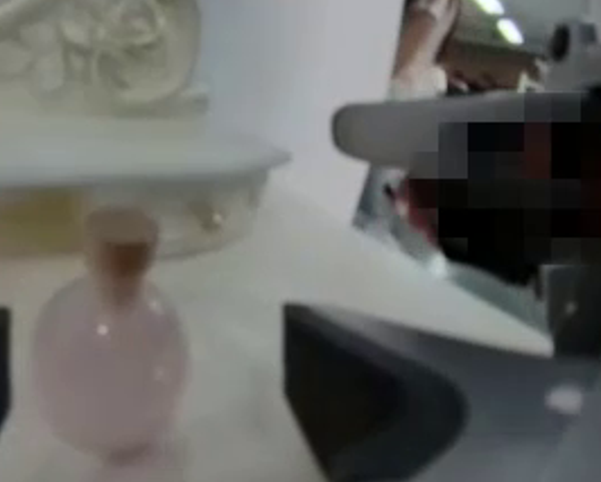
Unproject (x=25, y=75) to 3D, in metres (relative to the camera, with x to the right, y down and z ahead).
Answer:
(-0.215, -0.128, 0.190)

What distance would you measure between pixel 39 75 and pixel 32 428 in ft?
0.851

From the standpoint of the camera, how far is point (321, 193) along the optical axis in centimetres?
72.7

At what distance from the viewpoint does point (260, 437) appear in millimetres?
171

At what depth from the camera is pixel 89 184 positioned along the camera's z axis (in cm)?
17.9

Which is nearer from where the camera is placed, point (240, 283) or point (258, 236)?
point (240, 283)

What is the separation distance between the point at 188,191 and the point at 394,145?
0.530 ft

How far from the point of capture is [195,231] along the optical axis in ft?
0.907

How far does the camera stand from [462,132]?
0.403ft

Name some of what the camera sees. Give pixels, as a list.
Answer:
- container [111,356]

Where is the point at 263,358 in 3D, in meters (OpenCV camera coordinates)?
(-0.020, 0.072, 0.218)

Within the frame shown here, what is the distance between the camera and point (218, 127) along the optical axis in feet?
1.397

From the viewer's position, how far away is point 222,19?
351 millimetres

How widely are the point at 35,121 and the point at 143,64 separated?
4.66 inches

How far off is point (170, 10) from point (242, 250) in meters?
0.242

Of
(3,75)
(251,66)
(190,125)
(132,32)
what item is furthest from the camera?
(251,66)

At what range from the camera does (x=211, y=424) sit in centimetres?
16.6

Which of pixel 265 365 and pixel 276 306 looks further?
pixel 276 306
